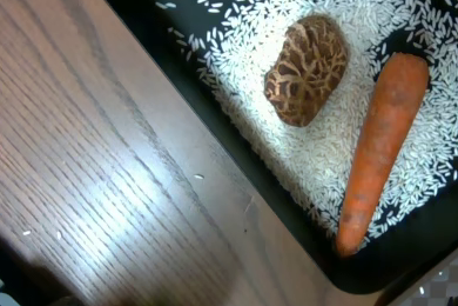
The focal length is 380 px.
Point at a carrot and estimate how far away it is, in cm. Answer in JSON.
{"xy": [404, 74], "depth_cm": 22.0}
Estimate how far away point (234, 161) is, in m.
0.25
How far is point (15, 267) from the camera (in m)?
0.27
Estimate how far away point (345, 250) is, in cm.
26.1
